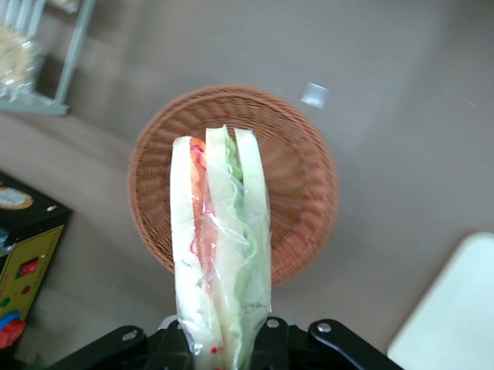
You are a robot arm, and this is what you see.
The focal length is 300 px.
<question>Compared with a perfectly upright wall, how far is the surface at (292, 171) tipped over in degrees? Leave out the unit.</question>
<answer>88</answer>
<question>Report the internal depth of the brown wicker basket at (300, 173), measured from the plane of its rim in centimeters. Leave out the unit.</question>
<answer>5</answer>
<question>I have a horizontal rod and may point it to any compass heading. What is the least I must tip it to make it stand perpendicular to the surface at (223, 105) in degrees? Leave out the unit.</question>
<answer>30</answer>
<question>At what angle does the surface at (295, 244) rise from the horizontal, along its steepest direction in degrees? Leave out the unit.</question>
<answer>58</answer>
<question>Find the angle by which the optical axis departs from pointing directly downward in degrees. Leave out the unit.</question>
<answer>10</answer>
